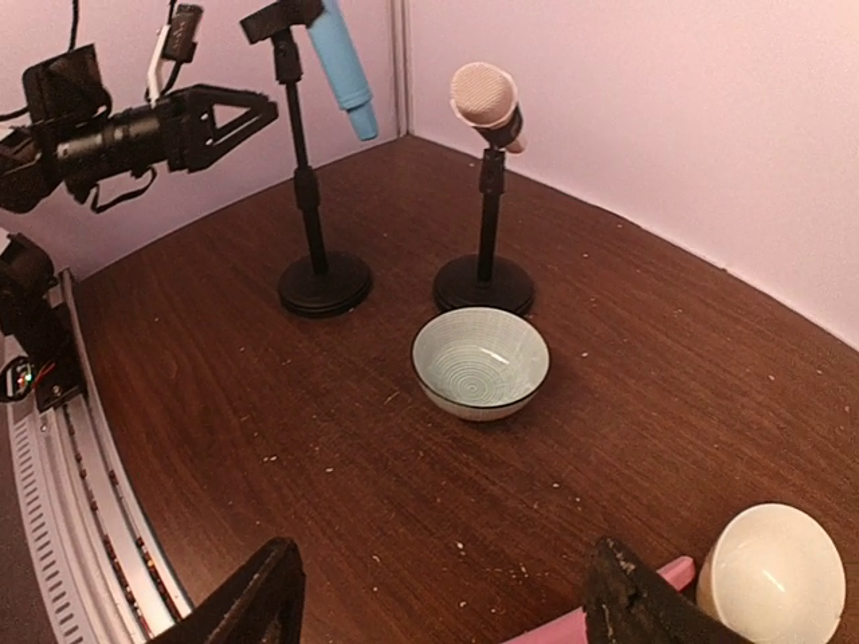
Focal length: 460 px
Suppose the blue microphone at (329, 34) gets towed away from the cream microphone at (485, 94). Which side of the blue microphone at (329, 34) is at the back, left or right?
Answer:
Right.
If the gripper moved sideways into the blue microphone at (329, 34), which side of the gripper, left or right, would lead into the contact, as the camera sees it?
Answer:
Left.
